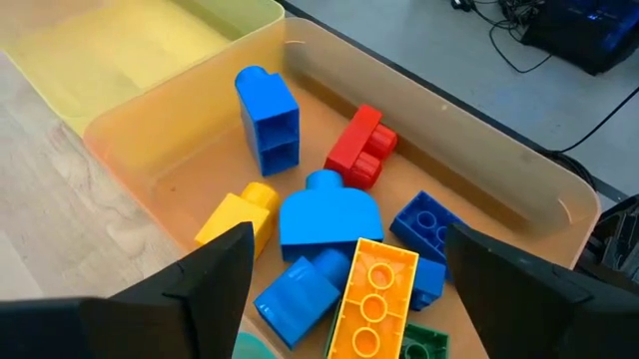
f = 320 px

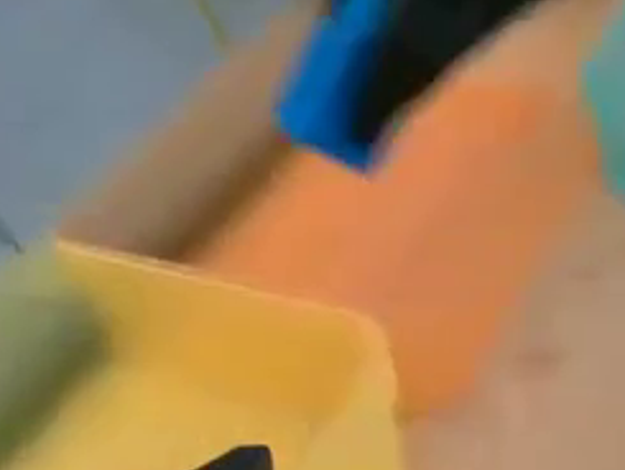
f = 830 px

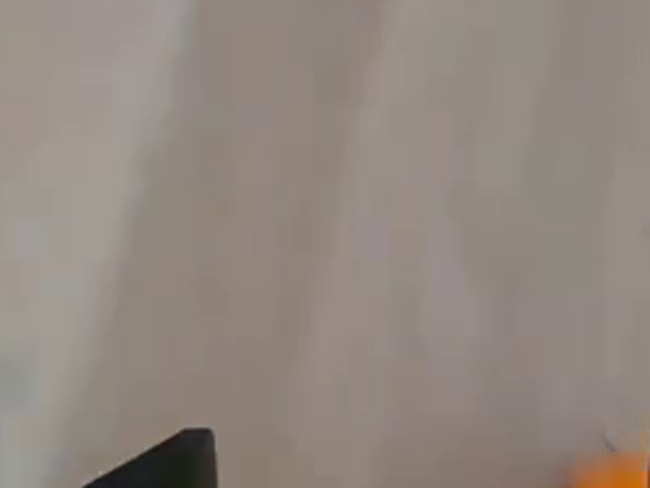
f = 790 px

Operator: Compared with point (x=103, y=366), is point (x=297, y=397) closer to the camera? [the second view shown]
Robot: yes
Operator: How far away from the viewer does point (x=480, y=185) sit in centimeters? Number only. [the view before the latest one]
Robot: 41.7
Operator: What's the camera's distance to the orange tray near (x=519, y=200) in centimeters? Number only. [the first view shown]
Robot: 22.3
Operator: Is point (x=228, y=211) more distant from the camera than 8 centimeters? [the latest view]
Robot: yes
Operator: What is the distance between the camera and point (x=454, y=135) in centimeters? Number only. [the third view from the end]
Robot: 23.3
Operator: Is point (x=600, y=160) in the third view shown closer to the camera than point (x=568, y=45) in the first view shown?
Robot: yes
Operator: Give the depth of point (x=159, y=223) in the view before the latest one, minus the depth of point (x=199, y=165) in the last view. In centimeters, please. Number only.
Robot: 22.8
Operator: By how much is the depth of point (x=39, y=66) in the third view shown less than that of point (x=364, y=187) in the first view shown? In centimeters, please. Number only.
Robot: 4.8
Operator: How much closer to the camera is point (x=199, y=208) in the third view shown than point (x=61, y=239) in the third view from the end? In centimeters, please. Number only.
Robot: 3.1
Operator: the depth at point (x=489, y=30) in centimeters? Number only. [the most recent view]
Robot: 21.2
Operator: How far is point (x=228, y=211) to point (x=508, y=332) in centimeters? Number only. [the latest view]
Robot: 7.4
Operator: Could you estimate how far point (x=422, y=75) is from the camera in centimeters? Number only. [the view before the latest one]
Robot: 26.9
